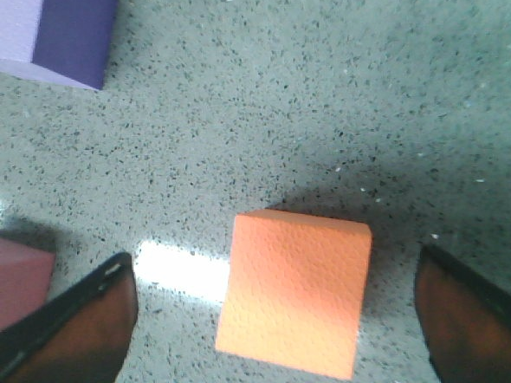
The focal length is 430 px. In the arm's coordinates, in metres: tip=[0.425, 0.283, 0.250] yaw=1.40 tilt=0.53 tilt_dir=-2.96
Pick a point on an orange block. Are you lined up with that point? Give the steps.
Orange block: at (291, 309)
Going straight down, the gripper lands at: (314, 261)
Offset right in the image: about -0.011 m
Offset up in the image: about -0.019 m
Image right, in the arm's axes = (cos(yaw), sin(yaw)) = (cos(1.40), sin(1.40)) = (0.170, 0.985)
Image up, in the arm's axes = (-sin(yaw), cos(yaw)) = (-0.985, 0.170)
Move = offset right * image right + offset up * image up = -0.011 * (0.170, 0.985) + (-0.019) * (-0.985, 0.170) = (0.017, -0.014) m
Target = tip + move = (0.425, 0.283) + (0.017, -0.014) = (0.442, 0.269) m
Distance to move = sqrt(0.017^2 + (-0.014)^2) = 0.022 m
Lined up (within 0.02 m)? 0.022 >= 0.02, so no
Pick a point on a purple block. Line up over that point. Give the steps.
Purple block: at (56, 10)
Going straight down, the gripper lands at: (314, 261)
Offset right in the image: about -0.127 m
Offset up in the image: about 0.127 m
Image right, in the arm's axes = (cos(yaw), sin(yaw)) = (cos(1.40), sin(1.40)) = (0.170, 0.985)
Image up, in the arm's axes = (-sin(yaw), cos(yaw)) = (-0.985, 0.170)
Move = offset right * image right + offset up * image up = -0.127 * (0.170, 0.985) + 0.127 * (-0.985, 0.170) = (-0.147, -0.104) m
Target = tip + move = (0.425, 0.283) + (-0.147, -0.104) = (0.278, 0.179) m
Distance to move = sqrt((-0.147)^2 + (-0.104)^2) = 0.180 m
Lined up already (within 0.02 m)? 0.180 >= 0.02, so no
